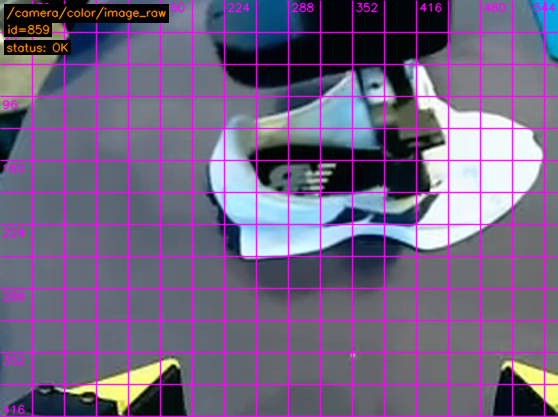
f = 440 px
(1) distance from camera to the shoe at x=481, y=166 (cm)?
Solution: Close to 33.5 cm.
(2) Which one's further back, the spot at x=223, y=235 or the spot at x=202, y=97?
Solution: The spot at x=202, y=97 is the farther one.
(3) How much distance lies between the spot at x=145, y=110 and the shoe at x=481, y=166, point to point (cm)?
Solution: About 34.5 cm.
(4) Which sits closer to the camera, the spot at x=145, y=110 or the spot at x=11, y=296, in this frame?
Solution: It looks like the spot at x=11, y=296 is nearer.
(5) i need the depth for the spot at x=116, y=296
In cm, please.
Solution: That's 37.3 cm.
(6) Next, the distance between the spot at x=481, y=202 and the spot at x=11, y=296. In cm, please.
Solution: Best guess: 45.0 cm.
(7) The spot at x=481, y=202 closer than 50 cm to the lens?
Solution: Yep
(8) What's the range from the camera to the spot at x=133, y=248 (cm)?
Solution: The depth is 39.2 cm.
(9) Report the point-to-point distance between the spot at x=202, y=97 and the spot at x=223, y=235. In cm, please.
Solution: They're about 16.3 cm apart.
